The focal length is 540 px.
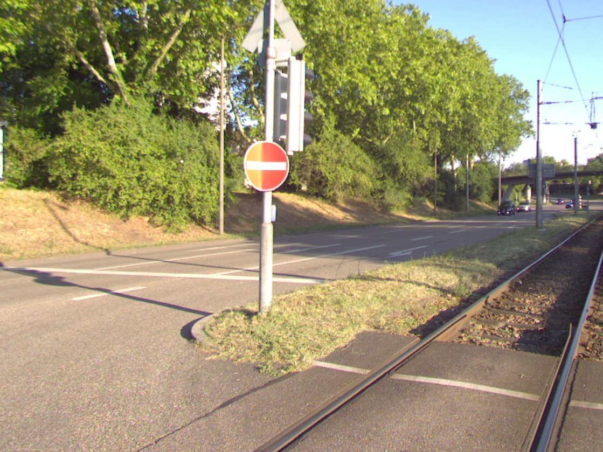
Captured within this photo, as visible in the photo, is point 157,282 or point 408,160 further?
point 408,160

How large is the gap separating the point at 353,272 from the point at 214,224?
54.0 feet

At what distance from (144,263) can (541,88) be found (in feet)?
75.0

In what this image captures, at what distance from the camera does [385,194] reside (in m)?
49.7

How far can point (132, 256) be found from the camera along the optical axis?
18201 mm

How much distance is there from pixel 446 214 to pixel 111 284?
51.6 meters

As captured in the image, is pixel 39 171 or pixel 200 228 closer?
pixel 200 228

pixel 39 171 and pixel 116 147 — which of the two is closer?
pixel 116 147

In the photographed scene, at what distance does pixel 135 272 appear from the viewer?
44.0 feet

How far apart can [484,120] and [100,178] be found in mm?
50303

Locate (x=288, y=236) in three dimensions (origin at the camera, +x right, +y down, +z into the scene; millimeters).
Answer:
(-664, 494, 28773)

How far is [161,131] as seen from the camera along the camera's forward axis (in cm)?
2837

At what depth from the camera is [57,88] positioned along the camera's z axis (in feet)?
107

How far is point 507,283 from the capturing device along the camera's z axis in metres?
10.5

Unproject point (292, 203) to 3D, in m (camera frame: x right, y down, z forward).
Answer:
(-0.59, -1.57, 39.33)

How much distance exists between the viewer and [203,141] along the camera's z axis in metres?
27.2

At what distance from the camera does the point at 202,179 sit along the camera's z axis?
1039 inches

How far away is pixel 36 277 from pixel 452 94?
1455 inches

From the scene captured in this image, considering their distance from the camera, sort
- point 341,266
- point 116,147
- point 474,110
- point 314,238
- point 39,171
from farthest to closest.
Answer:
point 474,110
point 39,171
point 314,238
point 116,147
point 341,266

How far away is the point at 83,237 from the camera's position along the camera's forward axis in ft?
72.6

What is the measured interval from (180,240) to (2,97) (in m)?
22.1

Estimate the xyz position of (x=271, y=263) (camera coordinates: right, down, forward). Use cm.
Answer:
(-77, 97, 1488)

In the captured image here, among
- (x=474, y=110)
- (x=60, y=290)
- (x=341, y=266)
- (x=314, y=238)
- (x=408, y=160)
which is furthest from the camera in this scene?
(x=474, y=110)
